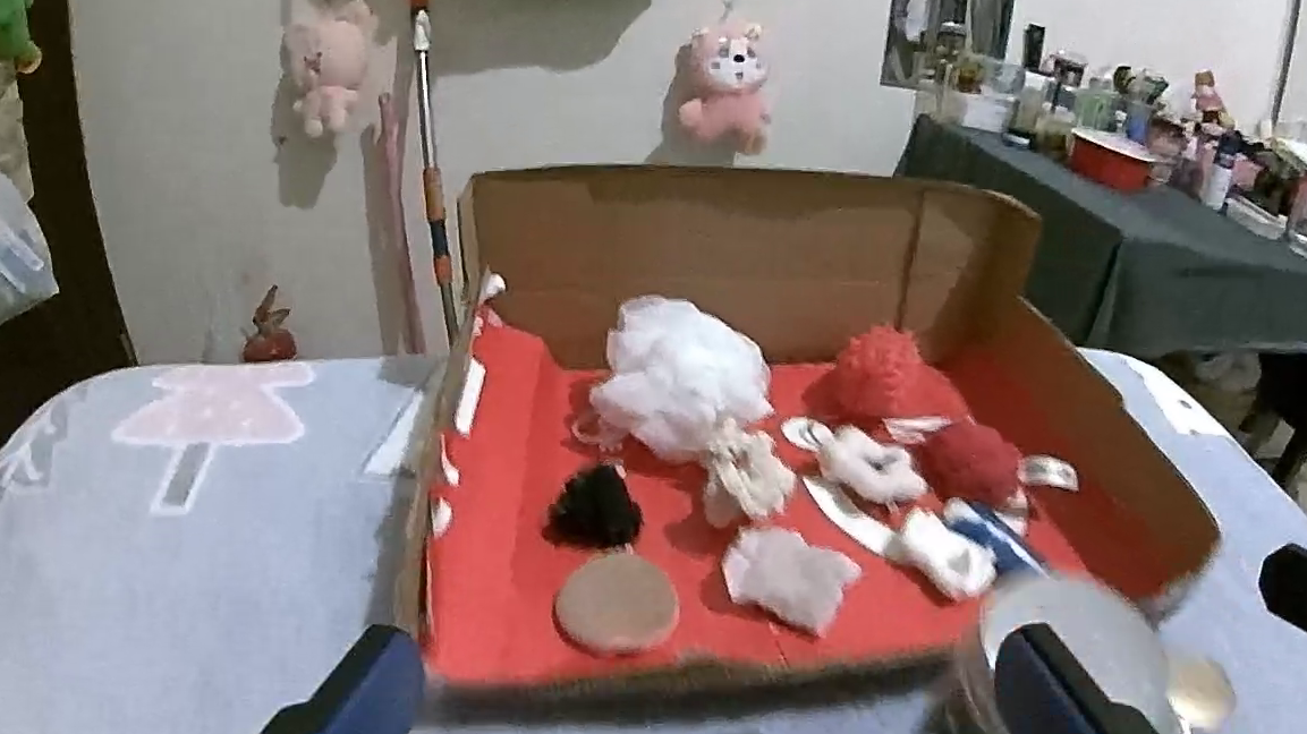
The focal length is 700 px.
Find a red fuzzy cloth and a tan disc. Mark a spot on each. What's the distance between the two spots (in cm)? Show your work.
Red fuzzy cloth: pixel (877, 378), depth ≈ 39.9 cm
Tan disc: pixel (620, 604), depth ≈ 29.2 cm
Gap in the image plane ≈ 17.3 cm
Depth gap = 39.9 − 29.2 = 10.7 cm
Distance = √(gap in the image plane² + depth gap²) = √(17.3² + 10.7²) = 20.3 cm
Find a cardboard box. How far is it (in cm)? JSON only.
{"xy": [808, 261], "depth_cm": 43.4}
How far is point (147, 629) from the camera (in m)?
0.25
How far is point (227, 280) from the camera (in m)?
1.25
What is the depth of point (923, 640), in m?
0.29
